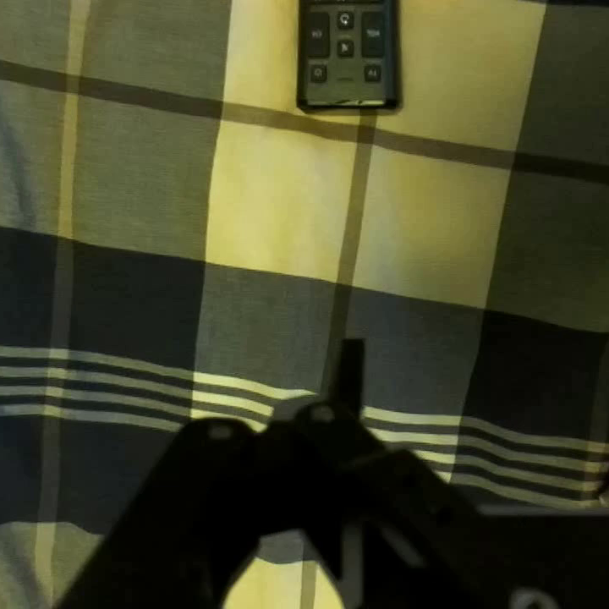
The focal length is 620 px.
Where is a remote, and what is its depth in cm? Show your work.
Position in the image: (348, 58)
Edges: (298, 56), (399, 56)
Size in pixels = 399 - 298 = 101 px
Real size ≈ 5.0 cm
Depth = focal length × real size / size in pixels = 620 × 5.0 / 101 = 30.7 cm
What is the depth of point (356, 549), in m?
0.102
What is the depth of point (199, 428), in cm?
11.3
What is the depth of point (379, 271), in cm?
33.4
